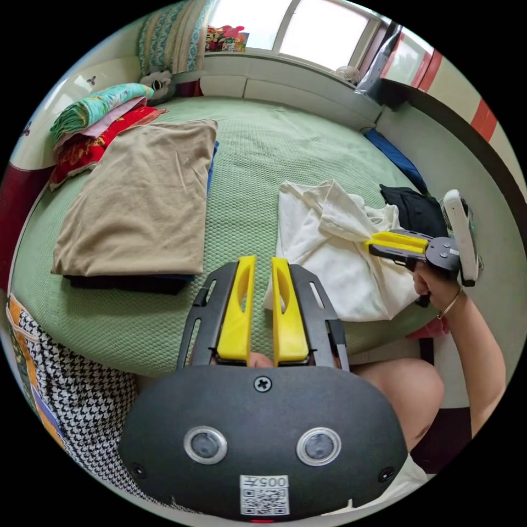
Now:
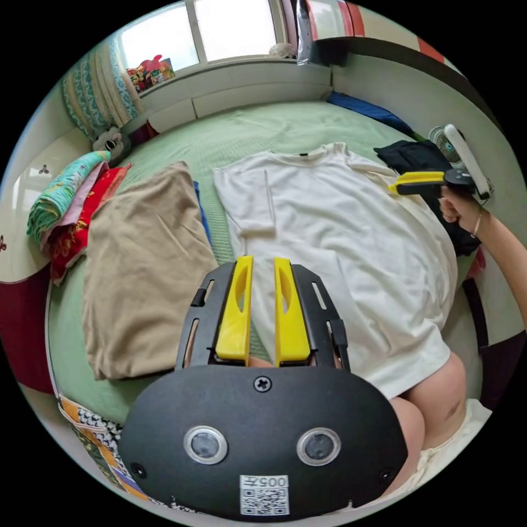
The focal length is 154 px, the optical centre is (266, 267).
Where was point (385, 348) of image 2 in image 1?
hidden
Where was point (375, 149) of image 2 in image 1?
[380, 185]
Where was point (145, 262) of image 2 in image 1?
[148, 181]
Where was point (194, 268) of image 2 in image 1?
[186, 201]
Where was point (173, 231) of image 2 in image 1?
[182, 169]
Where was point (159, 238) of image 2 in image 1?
[168, 169]
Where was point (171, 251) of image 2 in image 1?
[173, 181]
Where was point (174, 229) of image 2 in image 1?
[184, 167]
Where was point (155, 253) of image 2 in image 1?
[160, 178]
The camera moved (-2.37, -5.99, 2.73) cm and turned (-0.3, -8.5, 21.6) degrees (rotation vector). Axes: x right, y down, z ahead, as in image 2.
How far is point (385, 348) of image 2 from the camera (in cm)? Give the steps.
Same point in image 1: hidden, so can't triangulate
Depth ≈ 18.5 cm
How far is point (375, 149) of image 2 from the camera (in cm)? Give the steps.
Same point in image 1: (380, 185)
Lens distortion: too large to triangulate
Depth ≈ 36.3 cm
